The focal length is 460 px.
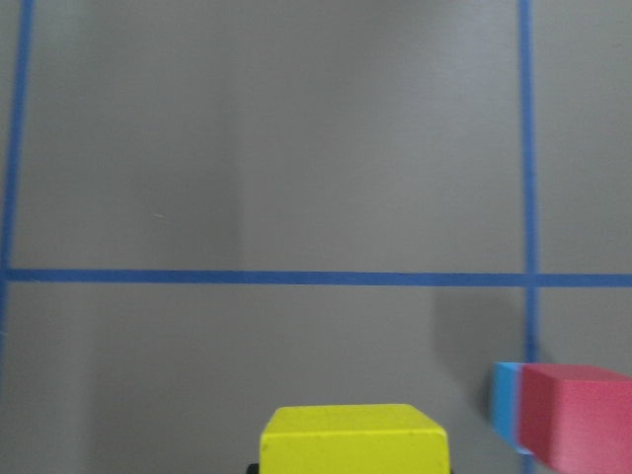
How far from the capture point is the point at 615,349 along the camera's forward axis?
1.133 ft

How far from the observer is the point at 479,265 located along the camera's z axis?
0.349 m

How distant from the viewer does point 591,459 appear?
0.250 m

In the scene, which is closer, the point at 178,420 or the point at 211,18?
the point at 178,420

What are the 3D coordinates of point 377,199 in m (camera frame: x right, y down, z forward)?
(0.047, -0.030, 0.353)

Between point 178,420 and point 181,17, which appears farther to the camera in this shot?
point 181,17

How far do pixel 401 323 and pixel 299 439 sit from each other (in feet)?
0.708

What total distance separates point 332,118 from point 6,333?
29.7cm

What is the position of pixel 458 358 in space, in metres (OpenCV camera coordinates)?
(0.107, 0.090, 0.345)

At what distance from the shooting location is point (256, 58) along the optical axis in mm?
361

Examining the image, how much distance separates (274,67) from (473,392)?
0.959 ft

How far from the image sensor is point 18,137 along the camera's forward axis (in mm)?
357

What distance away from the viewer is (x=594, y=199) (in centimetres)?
35.2

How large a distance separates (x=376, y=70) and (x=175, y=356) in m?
0.269

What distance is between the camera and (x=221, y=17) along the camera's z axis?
0.363 m

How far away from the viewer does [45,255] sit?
1.148 feet

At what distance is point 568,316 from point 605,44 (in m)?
0.216

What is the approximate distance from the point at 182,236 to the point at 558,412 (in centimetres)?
27.5

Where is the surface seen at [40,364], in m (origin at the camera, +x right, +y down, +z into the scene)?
(-0.207, 0.095, 0.344)

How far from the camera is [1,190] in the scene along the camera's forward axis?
1.160 ft
